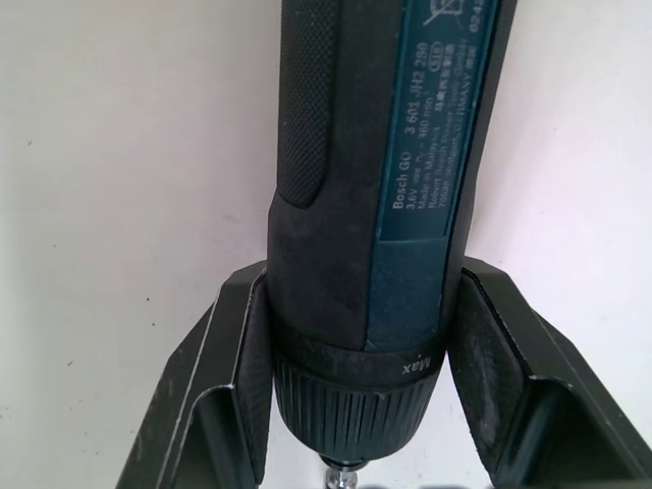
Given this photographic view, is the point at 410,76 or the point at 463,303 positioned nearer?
the point at 410,76

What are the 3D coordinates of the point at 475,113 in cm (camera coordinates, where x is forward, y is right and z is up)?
(6.1, 2.3, 1.9)

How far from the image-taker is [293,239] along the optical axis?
0.07 meters

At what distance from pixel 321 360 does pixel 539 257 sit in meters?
0.07

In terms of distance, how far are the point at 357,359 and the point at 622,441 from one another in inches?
1.58

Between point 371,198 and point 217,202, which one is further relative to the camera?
point 217,202

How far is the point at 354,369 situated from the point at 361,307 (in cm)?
1.4

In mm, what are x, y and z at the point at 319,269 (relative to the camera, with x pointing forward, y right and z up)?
(69, -1, -5)

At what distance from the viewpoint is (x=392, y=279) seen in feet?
0.22

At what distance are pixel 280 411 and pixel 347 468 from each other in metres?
0.02

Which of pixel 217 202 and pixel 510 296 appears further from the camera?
pixel 217 202

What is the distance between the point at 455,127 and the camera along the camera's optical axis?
0.198 feet

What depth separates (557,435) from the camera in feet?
0.19

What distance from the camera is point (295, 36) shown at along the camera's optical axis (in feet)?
0.20

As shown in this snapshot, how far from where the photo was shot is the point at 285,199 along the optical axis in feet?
0.23

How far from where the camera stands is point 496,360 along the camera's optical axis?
66mm

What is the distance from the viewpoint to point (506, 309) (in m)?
0.07

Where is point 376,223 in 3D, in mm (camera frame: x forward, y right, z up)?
(63, 8, 3)

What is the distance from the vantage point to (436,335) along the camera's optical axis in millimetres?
76

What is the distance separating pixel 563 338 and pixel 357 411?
1.58 inches
